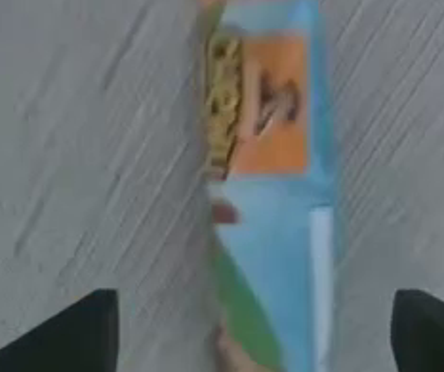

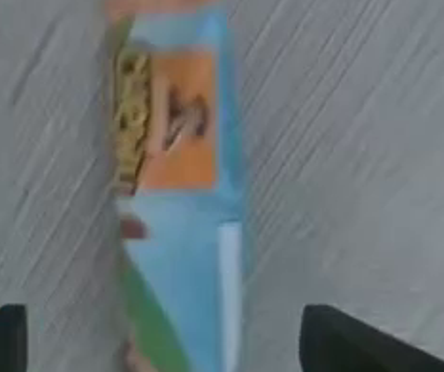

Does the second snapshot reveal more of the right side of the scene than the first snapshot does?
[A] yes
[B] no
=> A
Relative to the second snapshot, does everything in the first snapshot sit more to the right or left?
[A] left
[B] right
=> B
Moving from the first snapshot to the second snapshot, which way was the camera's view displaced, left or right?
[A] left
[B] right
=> B
